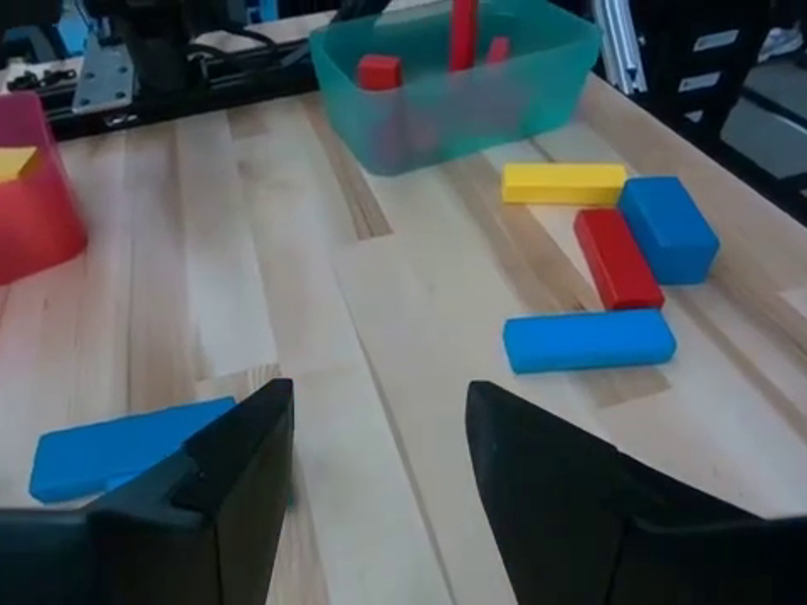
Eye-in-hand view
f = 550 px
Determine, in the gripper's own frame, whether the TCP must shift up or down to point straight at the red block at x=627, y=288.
It's down.
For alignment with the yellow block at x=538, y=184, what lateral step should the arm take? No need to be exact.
Close to 12 cm right.
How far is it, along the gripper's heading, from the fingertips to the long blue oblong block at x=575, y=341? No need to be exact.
It's 14 cm.
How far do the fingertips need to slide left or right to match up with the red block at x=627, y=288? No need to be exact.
It's 14 cm right.
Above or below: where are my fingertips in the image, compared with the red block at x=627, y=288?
The fingertips appear below the red block at x=627, y=288 in the image.
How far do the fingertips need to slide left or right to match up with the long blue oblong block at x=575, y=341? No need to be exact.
Maybe 10 cm right.
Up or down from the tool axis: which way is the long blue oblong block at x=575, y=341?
Move down.
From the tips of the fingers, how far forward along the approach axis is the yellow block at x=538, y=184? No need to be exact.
Approximately 25 cm.
